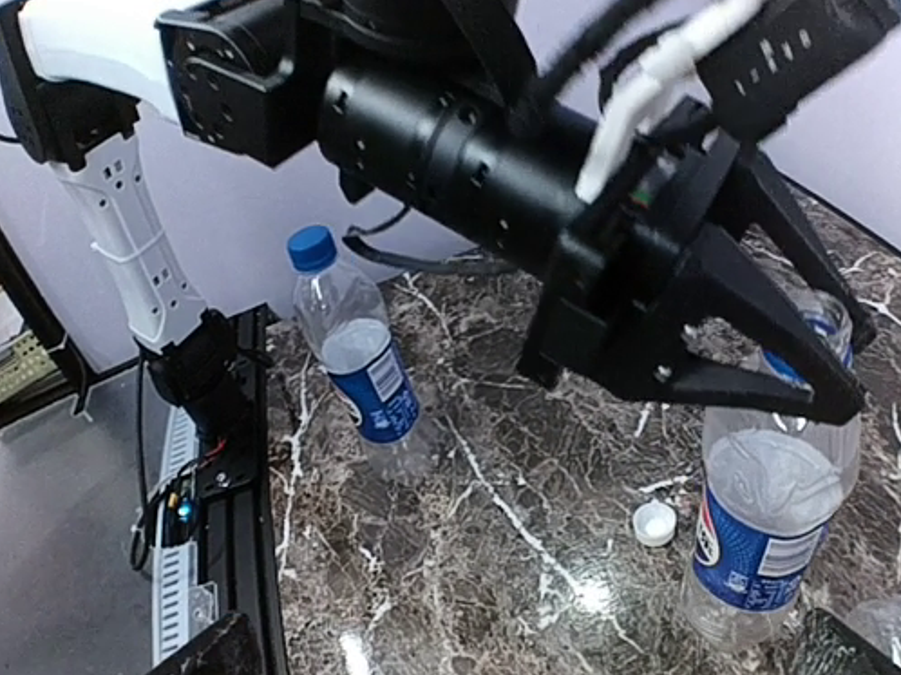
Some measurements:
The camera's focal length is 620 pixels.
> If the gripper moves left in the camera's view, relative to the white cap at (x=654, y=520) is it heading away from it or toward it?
Away from it.
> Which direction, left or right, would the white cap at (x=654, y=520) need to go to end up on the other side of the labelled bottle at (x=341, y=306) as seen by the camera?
Left.
